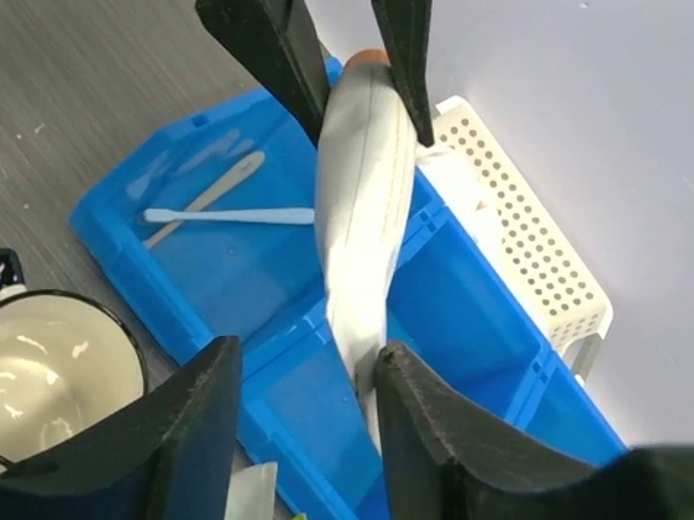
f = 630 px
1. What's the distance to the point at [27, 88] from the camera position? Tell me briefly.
Depth: 46 centimetres.
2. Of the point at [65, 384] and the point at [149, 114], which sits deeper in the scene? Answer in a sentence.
I think the point at [149, 114].
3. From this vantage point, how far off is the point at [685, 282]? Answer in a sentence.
I'd estimate 67 centimetres.
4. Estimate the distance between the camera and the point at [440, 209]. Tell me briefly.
Looks like 52 centimetres.
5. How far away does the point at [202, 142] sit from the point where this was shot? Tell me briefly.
Around 43 centimetres.
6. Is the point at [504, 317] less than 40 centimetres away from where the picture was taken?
no
